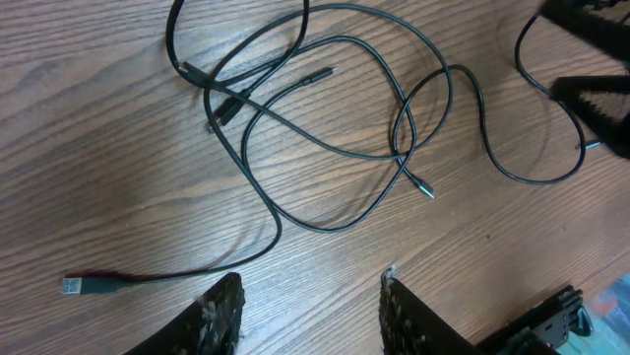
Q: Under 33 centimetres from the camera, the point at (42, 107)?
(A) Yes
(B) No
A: (A) Yes
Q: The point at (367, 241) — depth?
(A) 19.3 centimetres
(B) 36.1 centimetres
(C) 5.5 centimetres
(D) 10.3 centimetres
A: (B) 36.1 centimetres
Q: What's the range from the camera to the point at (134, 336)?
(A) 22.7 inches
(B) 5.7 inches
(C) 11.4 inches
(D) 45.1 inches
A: (C) 11.4 inches
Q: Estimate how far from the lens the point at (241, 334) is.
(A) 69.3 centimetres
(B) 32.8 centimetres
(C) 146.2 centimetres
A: (B) 32.8 centimetres
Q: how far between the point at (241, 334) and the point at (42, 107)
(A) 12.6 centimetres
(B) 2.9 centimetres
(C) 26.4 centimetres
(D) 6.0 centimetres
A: (C) 26.4 centimetres
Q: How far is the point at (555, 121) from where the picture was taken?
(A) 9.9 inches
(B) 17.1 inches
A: (B) 17.1 inches
